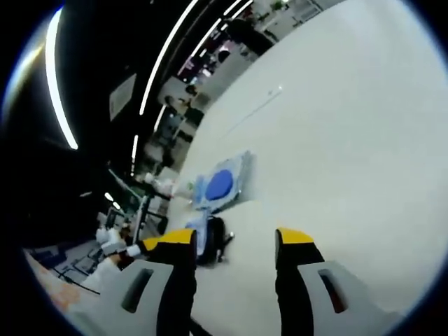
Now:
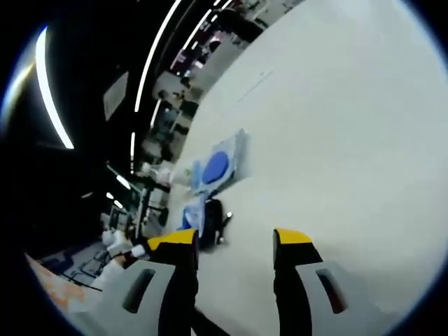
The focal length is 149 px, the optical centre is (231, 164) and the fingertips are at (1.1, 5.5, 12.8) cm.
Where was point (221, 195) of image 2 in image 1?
[224, 214]
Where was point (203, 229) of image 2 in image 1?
[204, 246]
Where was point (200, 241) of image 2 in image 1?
[201, 256]
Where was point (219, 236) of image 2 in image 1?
[220, 254]
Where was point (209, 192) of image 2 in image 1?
[212, 209]
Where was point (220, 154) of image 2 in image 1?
[225, 172]
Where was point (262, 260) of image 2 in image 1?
[263, 274]
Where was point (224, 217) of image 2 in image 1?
[226, 236]
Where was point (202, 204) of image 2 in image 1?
[204, 220]
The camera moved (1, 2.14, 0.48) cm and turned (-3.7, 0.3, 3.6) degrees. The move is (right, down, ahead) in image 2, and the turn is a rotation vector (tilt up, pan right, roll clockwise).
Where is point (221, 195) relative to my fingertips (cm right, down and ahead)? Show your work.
Match in image 1: (224, 214)
Lens distortion: small
Without the rotation = (224, 214) rotated by (3.7, -0.3, -3.6) degrees = (226, 204)
Disparity in y = 204 - 195 = 9 px, too small to triangulate
Depth by eye ≈ 29.9 cm
Right of the camera ≈ -2.0 cm
Down from the camera ≈ 6.4 cm
Offset = (right, down, depth) - fingertips = (-2.0, 6.4, 29.9) - (1.1, 5.5, 12.8) = (-3.1, 0.9, 17.1) cm
Would closing now pinch that exact spot? no
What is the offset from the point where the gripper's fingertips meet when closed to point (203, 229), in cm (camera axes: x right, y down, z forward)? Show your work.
Match in image 1: (204, 246)
Lens distortion: too large to triangulate
Depth by eye ≈ 23.9 cm
Right of the camera ≈ -5.0 cm
Down from the camera ≈ 11.5 cm
Offset = (right, down, depth) - fingertips = (-5.0, 11.5, 23.9) - (1.1, 5.5, 12.8) = (-6.1, 6.0, 11.1) cm
Would closing now pinch that exact spot? no
